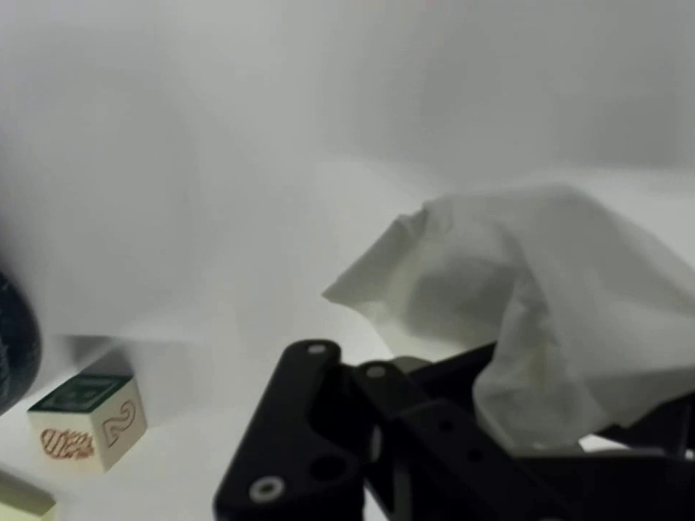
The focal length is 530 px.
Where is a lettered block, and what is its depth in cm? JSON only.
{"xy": [88, 423], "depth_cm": 22.3}
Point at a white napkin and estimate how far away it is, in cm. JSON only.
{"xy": [594, 267], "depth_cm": 13.5}
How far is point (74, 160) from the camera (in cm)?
21.4
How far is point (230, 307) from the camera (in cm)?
23.0
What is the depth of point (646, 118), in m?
0.183
